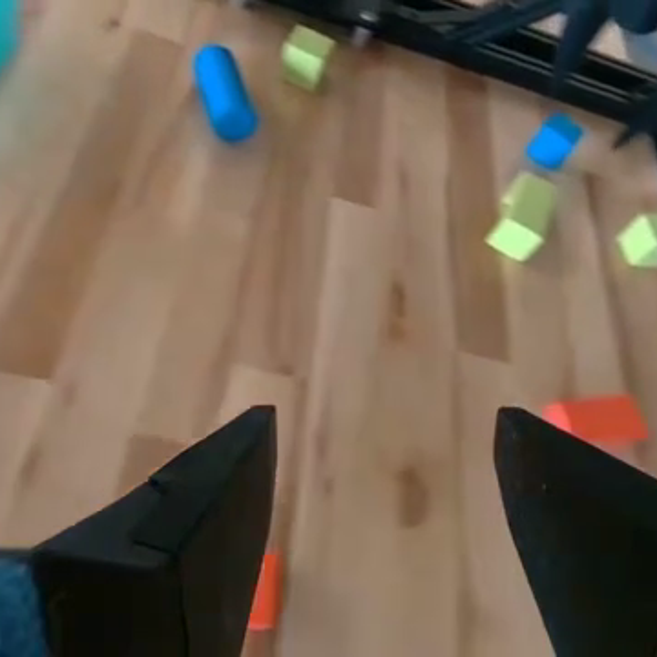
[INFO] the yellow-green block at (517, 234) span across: 3.7 centimeters.
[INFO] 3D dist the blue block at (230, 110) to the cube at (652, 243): 33.6 centimeters.
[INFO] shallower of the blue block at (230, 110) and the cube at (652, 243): The blue block.
